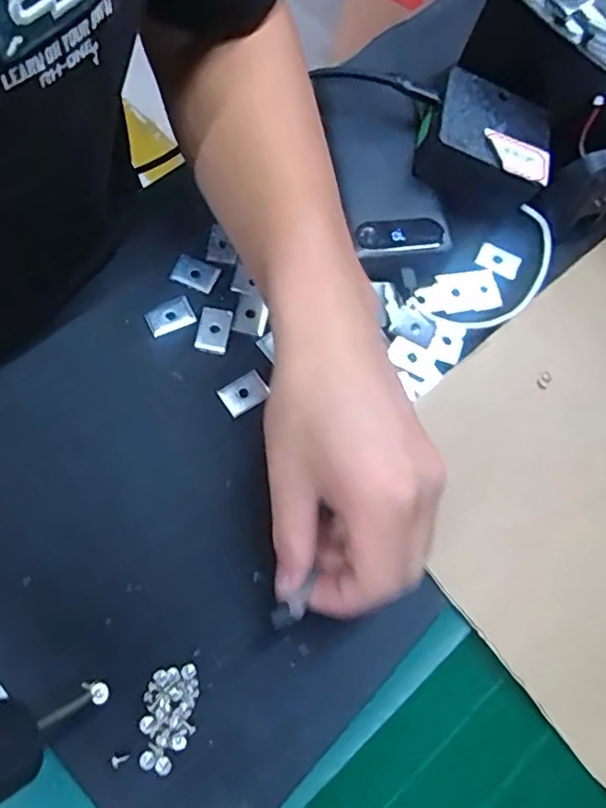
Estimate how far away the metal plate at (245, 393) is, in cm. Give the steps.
Opposite edges: (225, 406), (265, 382)
Actual size: about 2.9 cm
Size in the image = sqrt((265 - 225)^2 + (406 - 382)^2) = 47 px
Focal length: about 610 px
Depth = focal length * actual size / size in the image = 610 * 2.9 / 47 = 37.6 cm
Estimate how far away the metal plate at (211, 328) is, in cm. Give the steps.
Opposite edges: (219, 308), (209, 353)
Actual size: about 2.9 cm
Size in the image = sqrt((219 - 209)^2 + (353 - 308)^2) = 46 px
Depth = focal length * actual size / size in the image = 610 * 2.9 / 46 = 38.5 cm
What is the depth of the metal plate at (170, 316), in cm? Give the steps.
Opposite edges: (148, 326), (192, 307)
Actual size: about 3.0 cm
Size in the image = sqrt((192 - 148)^2 + (326 - 307)^2) = 48 px
Depth = focal length * actual size / size in the image = 610 * 3.0 / 48 = 38.1 cm
